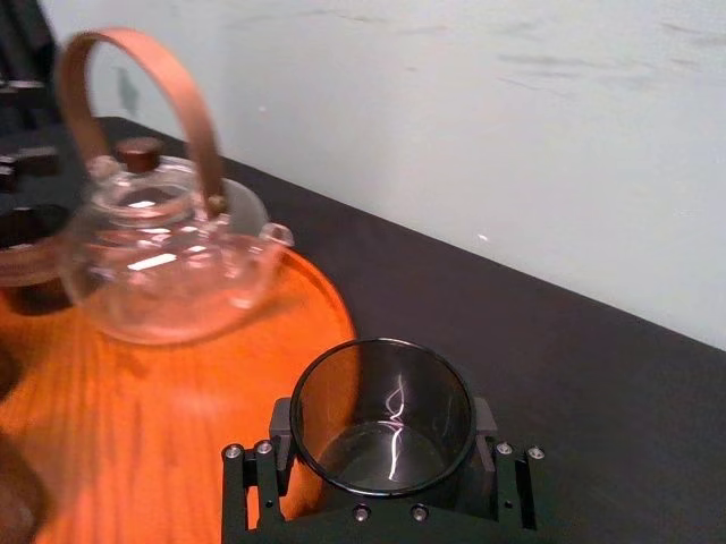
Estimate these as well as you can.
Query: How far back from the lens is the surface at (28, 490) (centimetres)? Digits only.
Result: 20.2
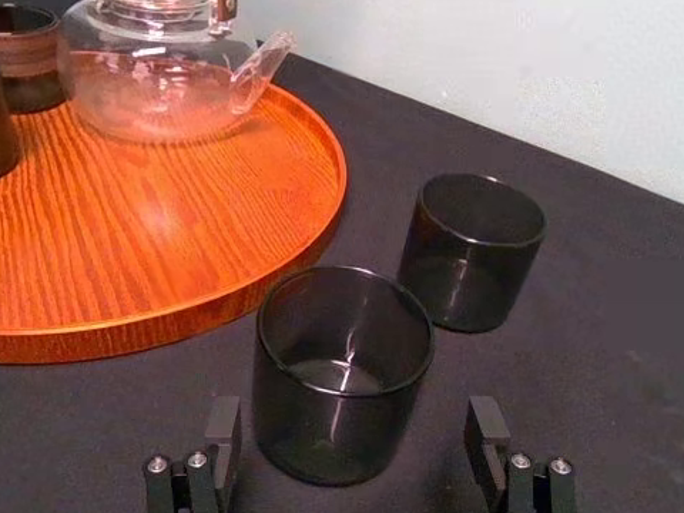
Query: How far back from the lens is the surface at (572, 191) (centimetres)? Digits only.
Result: 42.4
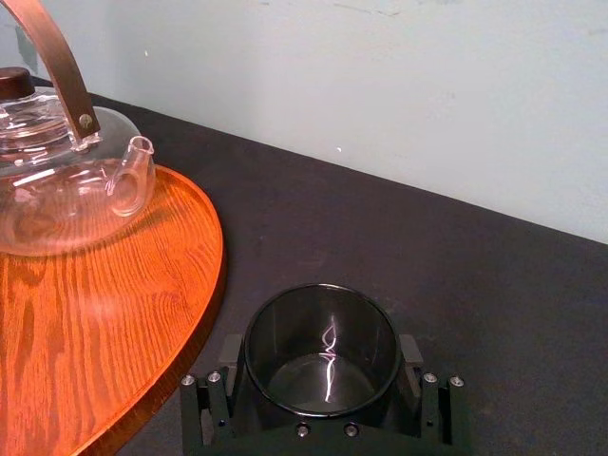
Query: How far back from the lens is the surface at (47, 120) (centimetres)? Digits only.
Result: 25.6
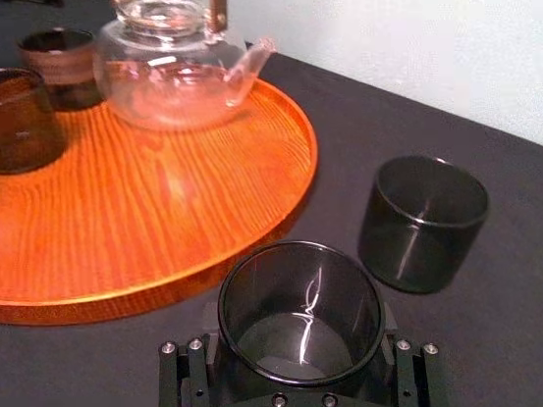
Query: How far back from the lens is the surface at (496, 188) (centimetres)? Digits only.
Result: 31.2
